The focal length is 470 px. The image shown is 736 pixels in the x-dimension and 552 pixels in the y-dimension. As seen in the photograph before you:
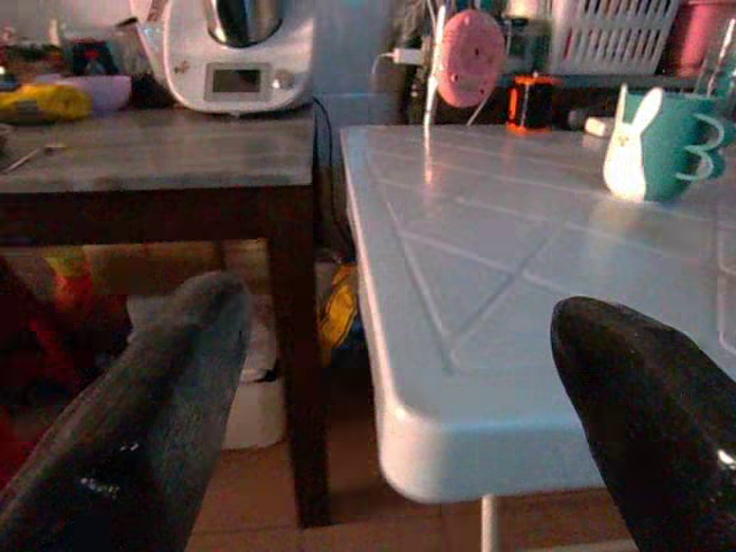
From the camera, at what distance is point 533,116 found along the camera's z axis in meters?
0.750

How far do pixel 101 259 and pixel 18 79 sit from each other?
0.381 metres

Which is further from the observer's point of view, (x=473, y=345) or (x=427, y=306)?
(x=427, y=306)

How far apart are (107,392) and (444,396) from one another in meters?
0.140

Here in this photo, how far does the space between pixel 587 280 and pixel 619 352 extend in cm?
22.0

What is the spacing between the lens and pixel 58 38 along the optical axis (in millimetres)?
970

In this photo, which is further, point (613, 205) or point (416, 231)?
point (613, 205)

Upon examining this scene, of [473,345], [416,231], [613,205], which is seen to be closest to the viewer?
[473,345]

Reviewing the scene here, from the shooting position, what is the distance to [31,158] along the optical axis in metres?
0.580

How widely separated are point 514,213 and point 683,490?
34.8 cm

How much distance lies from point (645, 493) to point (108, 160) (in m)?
0.641

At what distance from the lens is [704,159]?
1.218 ft

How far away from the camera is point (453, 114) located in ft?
2.820

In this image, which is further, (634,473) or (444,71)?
(444,71)

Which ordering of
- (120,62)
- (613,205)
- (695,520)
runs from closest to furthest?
(695,520) → (613,205) → (120,62)

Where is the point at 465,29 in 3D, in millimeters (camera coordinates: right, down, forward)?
(141, -376, 715)

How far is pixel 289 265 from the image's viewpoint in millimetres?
592

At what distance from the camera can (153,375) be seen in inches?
2.54

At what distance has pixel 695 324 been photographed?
0.774 ft

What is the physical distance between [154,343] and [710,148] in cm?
43.4

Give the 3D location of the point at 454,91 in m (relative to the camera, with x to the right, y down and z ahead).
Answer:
(0.131, -0.291, 0.745)

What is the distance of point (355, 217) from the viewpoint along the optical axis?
1.267 ft

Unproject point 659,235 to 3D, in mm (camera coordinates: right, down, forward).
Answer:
(215, -28, 349)
